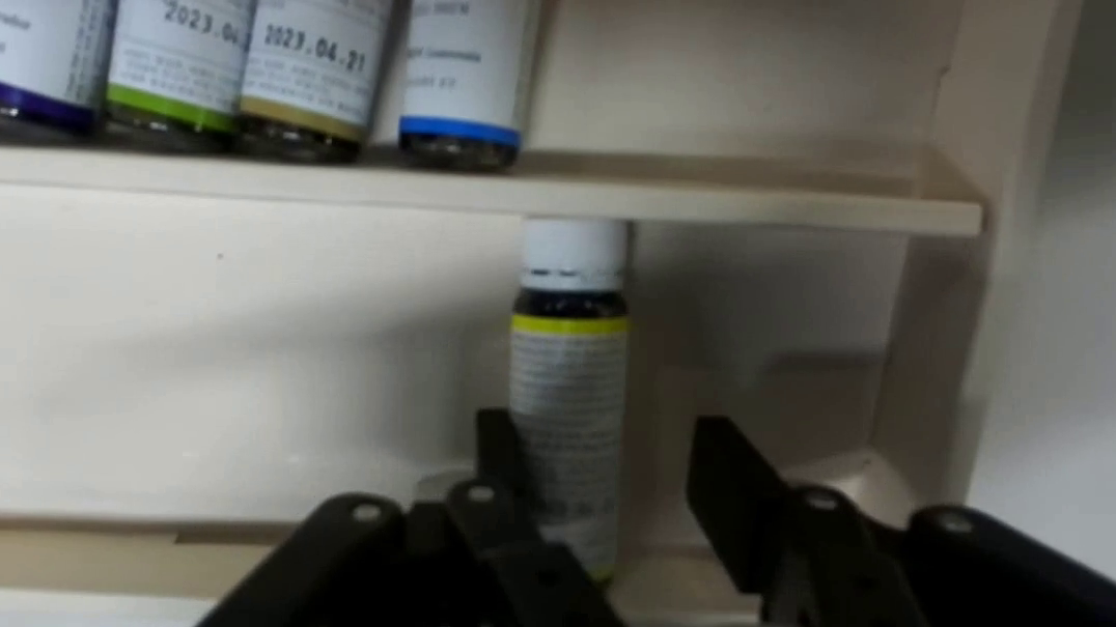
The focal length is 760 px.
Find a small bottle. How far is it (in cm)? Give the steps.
Position in the image: (471, 37)
Edges: (406, 75), (529, 87)
Apparent span = √((529 - 406)² + (87 - 75)²) = 124 px
Physical span ≈ 2.3 cm
Depth = focal length × physical span / apparent span = 760 × 2.3 / 124 = 14.1 cm
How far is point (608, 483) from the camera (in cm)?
15.8
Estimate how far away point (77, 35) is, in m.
0.137
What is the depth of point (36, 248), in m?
0.163
